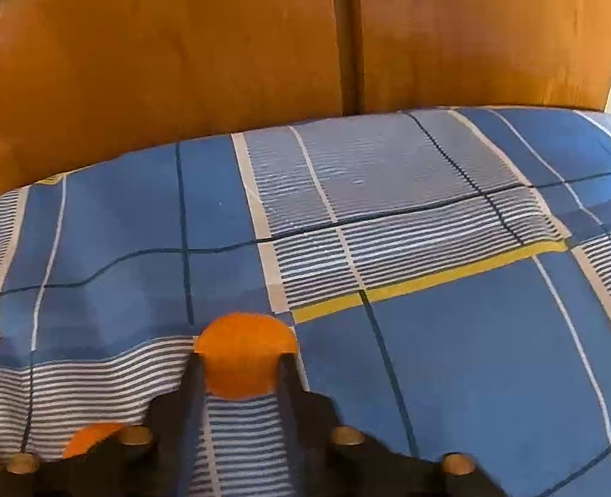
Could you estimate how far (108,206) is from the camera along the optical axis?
21.0cm

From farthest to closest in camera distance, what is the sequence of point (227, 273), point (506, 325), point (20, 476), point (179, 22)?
point (179, 22) → point (227, 273) → point (506, 325) → point (20, 476)

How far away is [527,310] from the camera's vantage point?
15.4 cm

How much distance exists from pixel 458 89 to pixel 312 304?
0.831 ft

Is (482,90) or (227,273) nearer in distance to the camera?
(227,273)

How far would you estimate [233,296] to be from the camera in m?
0.17

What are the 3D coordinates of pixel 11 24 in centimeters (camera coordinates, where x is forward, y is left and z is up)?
(16.1, 19.0, 16.0)

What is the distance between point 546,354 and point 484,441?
5.1 centimetres

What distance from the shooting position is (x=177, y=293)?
0.17m

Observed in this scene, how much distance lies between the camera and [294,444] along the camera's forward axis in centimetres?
8.2

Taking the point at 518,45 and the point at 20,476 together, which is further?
the point at 518,45

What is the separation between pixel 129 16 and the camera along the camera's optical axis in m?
0.19

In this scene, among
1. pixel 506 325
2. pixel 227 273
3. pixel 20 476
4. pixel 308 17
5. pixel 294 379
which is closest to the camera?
pixel 20 476

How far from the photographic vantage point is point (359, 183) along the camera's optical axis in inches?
8.49

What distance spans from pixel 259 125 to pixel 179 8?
0.11 m

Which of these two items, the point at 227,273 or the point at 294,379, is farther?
the point at 227,273

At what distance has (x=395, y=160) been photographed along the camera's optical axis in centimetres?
23.0

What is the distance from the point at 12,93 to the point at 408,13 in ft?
1.00

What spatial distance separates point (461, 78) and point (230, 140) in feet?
0.70

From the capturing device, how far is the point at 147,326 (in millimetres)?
156

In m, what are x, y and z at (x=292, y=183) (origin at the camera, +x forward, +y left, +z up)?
(0.217, 0.007, 0.038)

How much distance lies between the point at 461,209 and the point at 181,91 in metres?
0.20

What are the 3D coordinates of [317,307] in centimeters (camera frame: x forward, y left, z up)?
(16.4, -0.6, -2.6)
